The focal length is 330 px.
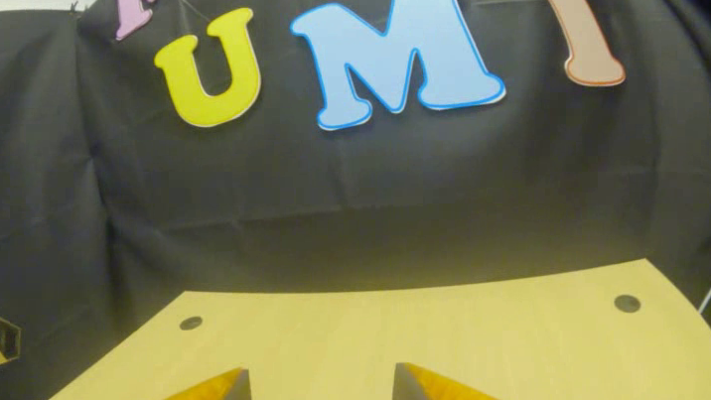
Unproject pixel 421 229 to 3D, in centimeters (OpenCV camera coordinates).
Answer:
(13.1, 6.4, 61.8)

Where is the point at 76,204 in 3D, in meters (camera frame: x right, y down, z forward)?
(-0.916, -0.016, 0.761)

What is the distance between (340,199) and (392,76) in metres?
0.301

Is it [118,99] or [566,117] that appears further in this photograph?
[118,99]

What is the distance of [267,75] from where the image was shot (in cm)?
64.2

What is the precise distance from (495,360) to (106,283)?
3.904ft

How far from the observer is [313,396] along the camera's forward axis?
36.6 cm

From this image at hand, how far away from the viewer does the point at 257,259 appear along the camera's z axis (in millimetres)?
785

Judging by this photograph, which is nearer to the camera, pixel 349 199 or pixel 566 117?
pixel 566 117

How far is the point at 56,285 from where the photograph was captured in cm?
62.5

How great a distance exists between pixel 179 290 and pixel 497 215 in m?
0.998

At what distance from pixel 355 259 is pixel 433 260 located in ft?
0.569

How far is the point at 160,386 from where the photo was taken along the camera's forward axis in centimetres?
36.4

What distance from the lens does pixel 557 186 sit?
0.502m

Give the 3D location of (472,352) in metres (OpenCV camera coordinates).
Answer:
(0.182, 0.247, 0.399)

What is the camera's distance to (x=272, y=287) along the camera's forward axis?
79.6 cm

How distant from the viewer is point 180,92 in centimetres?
70.6

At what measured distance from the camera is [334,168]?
0.656 meters

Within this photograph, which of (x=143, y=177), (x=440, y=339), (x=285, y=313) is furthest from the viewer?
(x=143, y=177)

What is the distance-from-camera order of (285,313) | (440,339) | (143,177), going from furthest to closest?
(143,177) > (285,313) > (440,339)

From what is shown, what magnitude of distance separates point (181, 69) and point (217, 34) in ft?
0.498

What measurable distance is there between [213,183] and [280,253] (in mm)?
268
